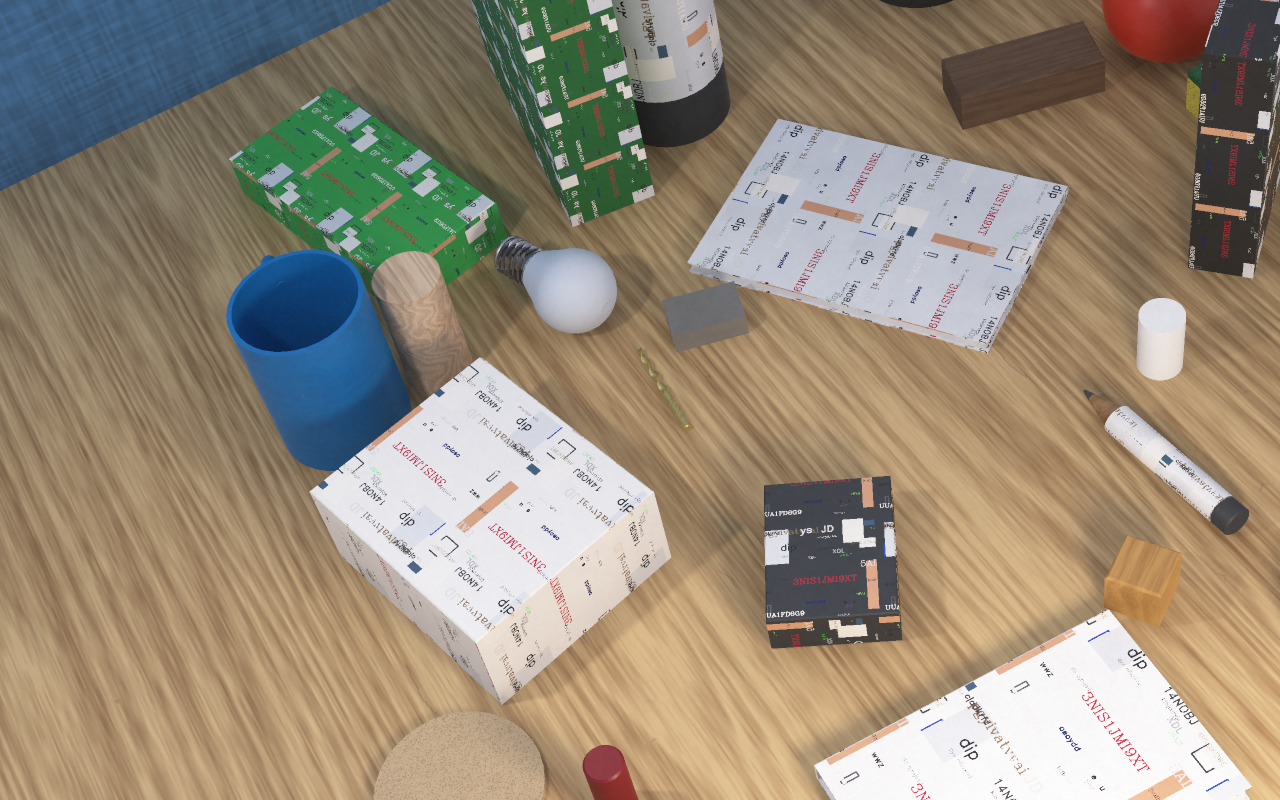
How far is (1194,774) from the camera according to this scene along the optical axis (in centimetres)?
96.8

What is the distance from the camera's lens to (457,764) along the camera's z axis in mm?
1049

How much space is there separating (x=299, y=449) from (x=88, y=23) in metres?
0.370

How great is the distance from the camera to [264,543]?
1.168 meters

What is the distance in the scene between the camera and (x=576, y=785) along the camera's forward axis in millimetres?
1035

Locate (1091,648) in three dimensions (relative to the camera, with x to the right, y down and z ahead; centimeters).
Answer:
(23.0, 12.6, 102.0)

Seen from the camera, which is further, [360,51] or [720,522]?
[360,51]

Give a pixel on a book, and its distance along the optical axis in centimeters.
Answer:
(1046, 734), 99.4 centimeters

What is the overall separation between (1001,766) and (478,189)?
545 millimetres

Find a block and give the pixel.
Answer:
[1023, 75]

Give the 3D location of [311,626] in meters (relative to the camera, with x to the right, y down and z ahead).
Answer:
(-0.184, 0.127, 1.125)

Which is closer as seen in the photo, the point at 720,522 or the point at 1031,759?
the point at 1031,759

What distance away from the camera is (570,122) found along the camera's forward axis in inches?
48.22

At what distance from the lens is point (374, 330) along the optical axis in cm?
114.9

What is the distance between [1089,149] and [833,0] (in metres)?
0.229

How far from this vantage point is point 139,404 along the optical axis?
1.253 meters

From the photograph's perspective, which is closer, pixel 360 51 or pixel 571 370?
pixel 571 370

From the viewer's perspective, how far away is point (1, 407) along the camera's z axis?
1.271 meters

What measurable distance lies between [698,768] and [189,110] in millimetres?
659
